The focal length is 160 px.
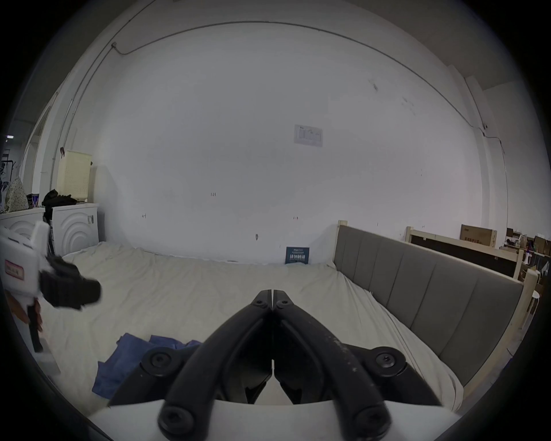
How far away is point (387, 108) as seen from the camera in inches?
44.64

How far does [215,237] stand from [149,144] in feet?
3.317

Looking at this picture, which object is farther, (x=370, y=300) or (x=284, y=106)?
(x=284, y=106)

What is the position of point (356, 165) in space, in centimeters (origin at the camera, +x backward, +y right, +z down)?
(-117.3, 66.1, -44.9)

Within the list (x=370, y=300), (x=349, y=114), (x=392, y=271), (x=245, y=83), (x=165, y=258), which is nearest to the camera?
(x=392, y=271)

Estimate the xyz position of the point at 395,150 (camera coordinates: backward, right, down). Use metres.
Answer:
(-1.181, 1.140, -0.667)

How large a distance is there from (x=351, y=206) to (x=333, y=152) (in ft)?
1.454

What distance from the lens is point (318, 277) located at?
2.903 ft

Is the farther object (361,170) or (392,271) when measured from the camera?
(361,170)

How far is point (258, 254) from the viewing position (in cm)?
117.5

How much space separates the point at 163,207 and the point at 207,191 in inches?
16.04

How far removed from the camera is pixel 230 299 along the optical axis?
62.0cm

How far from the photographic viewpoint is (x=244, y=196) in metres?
1.132

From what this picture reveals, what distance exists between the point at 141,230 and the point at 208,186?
0.737 m

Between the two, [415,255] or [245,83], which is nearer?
[415,255]

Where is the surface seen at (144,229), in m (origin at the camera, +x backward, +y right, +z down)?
(-1.080, -1.103, 0.072)

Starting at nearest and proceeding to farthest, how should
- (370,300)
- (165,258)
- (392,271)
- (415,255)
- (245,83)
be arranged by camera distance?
(415,255)
(392,271)
(370,300)
(165,258)
(245,83)

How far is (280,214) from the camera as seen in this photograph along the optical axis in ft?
3.824

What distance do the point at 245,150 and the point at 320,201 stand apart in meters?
0.669

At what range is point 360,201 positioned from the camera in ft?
3.945

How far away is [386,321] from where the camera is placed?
0.420 metres

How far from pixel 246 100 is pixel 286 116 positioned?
1.139 feet

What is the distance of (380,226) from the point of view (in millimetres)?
1236
